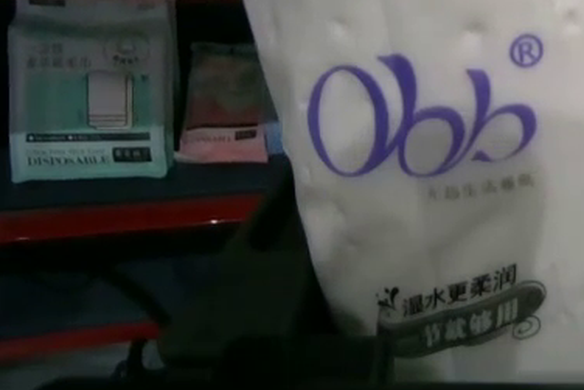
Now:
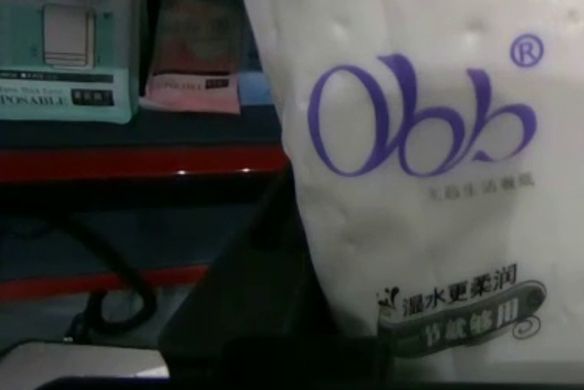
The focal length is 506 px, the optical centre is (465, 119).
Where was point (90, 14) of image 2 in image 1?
[129, 77]
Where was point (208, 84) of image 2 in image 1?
[238, 136]
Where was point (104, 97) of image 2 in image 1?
[143, 153]
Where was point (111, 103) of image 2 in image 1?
[148, 159]
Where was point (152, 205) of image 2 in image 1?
[188, 253]
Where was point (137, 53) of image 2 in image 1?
[171, 110]
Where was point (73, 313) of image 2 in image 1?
[117, 361]
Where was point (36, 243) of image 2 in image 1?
[80, 295]
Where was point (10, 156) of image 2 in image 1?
[58, 213]
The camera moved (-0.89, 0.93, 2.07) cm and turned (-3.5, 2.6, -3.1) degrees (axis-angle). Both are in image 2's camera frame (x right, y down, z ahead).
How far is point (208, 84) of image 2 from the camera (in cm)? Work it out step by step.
Match in image 1: (238, 136)
Lens distortion: small
With the camera's turn undone = (238, 136) rotated by (3.5, -2.6, 3.1) degrees = (210, 92)
Disparity in y = 92 - 84 = 8 px, too small to triangulate
Estimated depth: about 67.5 cm
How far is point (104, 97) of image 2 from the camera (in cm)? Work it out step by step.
Match in image 1: (143, 153)
Lens distortion: small
With the camera's turn undone = (143, 153) rotated by (3.5, -2.6, 3.1) degrees = (110, 104)
Disparity in y = 104 - 97 = 7 px, too small to triangulate
Estimated depth: about 63.1 cm
